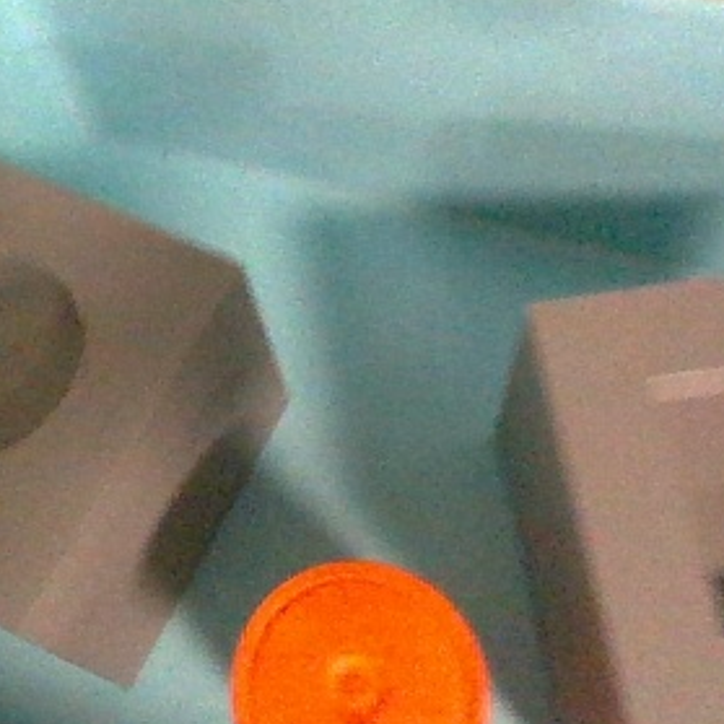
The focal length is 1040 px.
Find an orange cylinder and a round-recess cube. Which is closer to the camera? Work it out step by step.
Orange cylinder: pixel (359, 694), depth ≈ 18.3 cm
Round-recess cube: pixel (14, 393), depth ≈ 22.6 cm
Comparison: 18.3 < 22.6
Closer to the camera: orange cylinder
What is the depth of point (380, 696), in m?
0.182
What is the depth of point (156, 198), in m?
0.331
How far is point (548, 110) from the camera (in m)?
0.254
